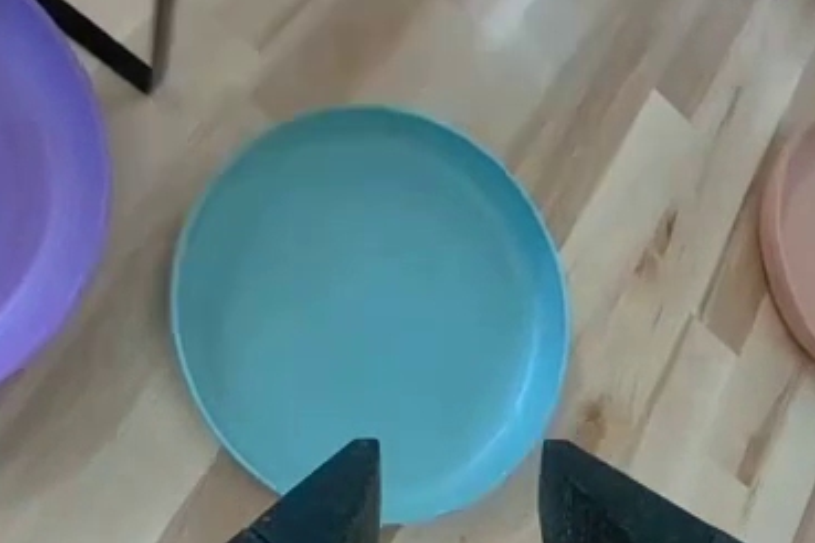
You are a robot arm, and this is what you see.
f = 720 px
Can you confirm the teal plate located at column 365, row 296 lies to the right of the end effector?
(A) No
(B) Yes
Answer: (A)
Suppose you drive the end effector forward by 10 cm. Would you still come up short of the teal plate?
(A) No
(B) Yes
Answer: (B)
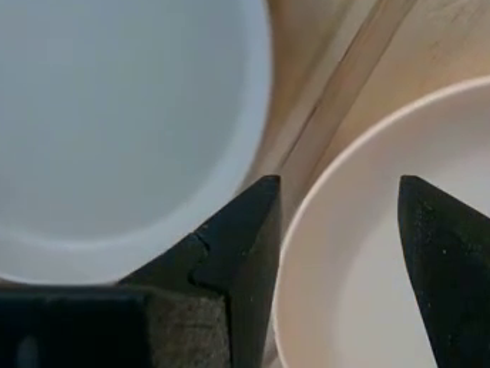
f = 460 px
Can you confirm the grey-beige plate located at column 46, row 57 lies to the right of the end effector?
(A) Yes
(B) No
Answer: (B)
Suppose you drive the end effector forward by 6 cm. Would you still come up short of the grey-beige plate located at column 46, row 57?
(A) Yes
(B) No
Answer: (A)
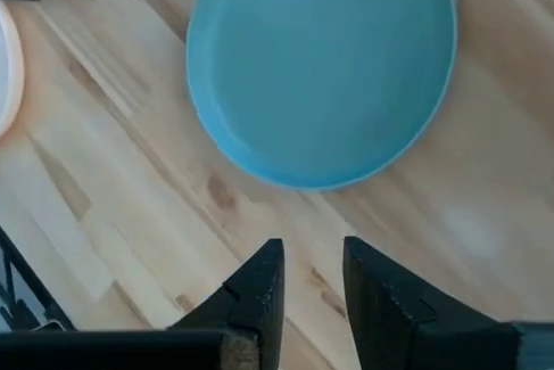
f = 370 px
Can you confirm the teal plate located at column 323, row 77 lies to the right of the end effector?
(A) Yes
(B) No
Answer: (A)
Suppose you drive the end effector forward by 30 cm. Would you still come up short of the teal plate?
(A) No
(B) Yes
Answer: (A)
